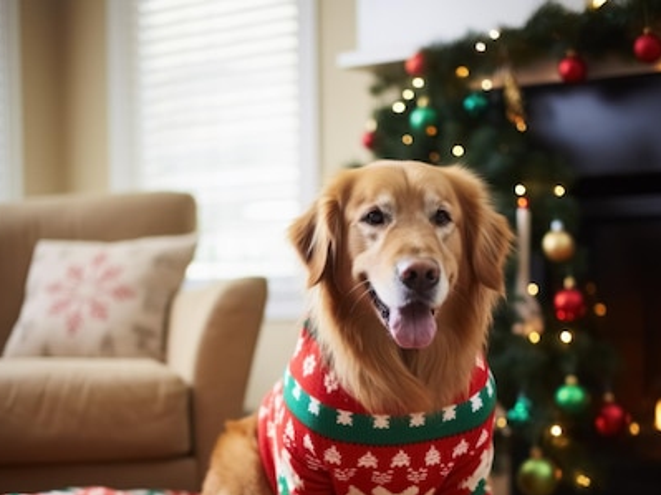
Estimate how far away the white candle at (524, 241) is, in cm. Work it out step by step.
Endpoints: (523, 196), (523, 297)
Real span ≈ 33.8 cm
Span in pixels = 297 - 196 = 101 px
Focal length ≈ 830 px
Depth = focal length · real span / span in pixels = 830 · 33.8 / 101 = 277.8 cm
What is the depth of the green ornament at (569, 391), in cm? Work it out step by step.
Endpoints: (577, 378), (557, 406)
Real span ≈ 10.5 cm
Span in pixels = √((577 - 557)² + (406 - 378)²) = 34 px
Depth = focal length · real span / span in pixels = 830 · 10.5 / 34 = 256.3 cm
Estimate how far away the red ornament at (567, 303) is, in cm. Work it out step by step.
Endpoints: (569, 288), (569, 322)
Real span ≈ 11.0 cm
Span in pixels = 322 - 288 = 34 px
Depth = focal length · real span / span in pixels = 830 · 11.0 / 34 = 268.5 cm
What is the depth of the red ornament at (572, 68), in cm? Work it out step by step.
Endpoints: (571, 49), (571, 83)
Real span ≈ 10.4 cm
Span in pixels = 83 - 49 = 34 px
Depth = focal length · real span / span in pixels = 830 · 10.4 / 34 = 253.9 cm
